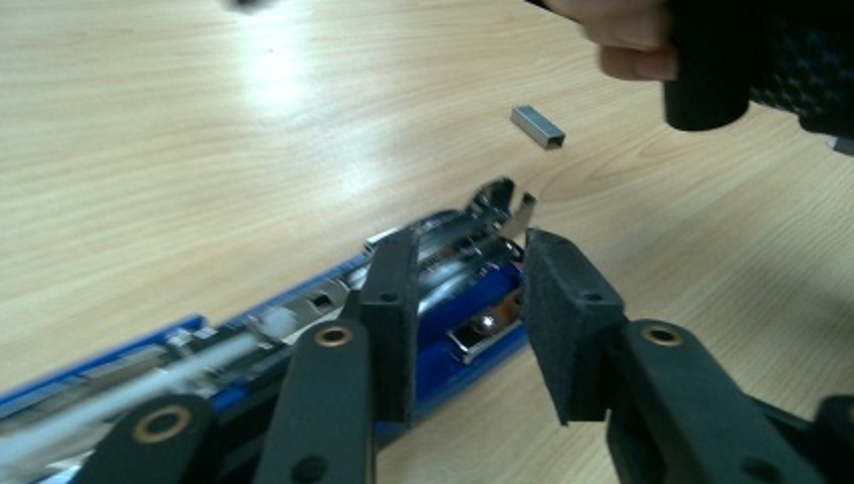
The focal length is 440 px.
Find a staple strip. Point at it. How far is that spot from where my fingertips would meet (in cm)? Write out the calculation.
Where the fingertips would meet: pixel (464, 271), depth ≈ 11.4 cm
Staple strip: pixel (538, 128), depth ≈ 24.4 cm
Forward = object depth − fingertip depth = 24.4 − 11.4 = 13.0 cm
Right of the fingertips ≈ 5.3 cm
Down from the fingertips ≈ -7.1 cm
Total distance = √(forward² + right² + down²) = √(13.0² + 5.3² + (-7.1)²) = 15.7 cm
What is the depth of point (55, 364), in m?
0.122
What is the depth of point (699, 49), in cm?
12.0
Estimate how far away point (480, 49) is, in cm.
35.0
